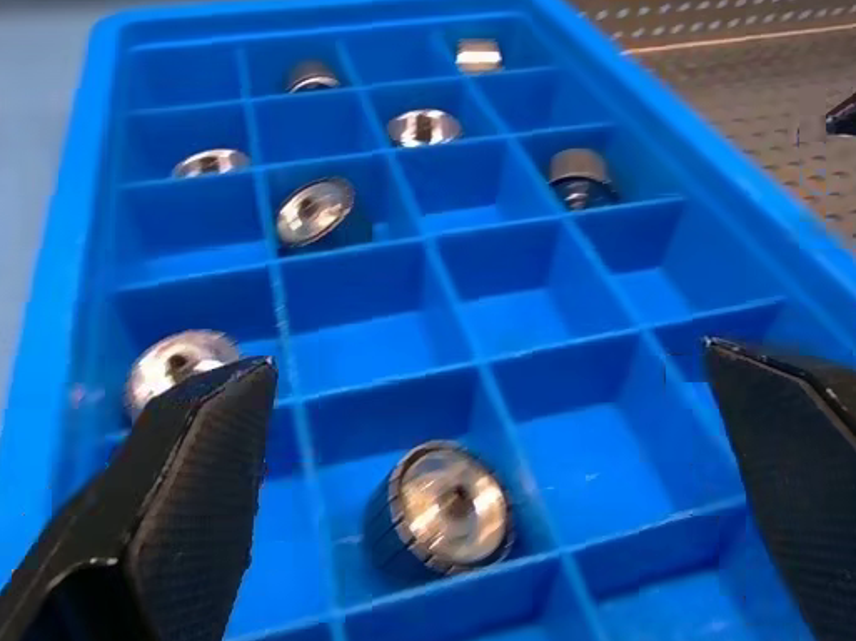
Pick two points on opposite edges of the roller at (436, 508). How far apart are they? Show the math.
Actual size ~ 3.7 cm
Edge pixels: (367, 516), (509, 500)
Size in the image = sqrt((509 - 367)**2 + (516 - 500)**2) = 143 px
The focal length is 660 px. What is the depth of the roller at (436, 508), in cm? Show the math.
Depth = focal length * actual size / size in the image = 660 * 3.7 / 143 = 17.1 cm
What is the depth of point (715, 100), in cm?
41.3
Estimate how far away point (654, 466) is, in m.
0.202
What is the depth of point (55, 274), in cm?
17.3
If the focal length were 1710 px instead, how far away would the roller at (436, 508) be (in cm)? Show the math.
Depth = focal length * actual size / size in the image = 1710 * 3.7 / 143 = 44.2 cm
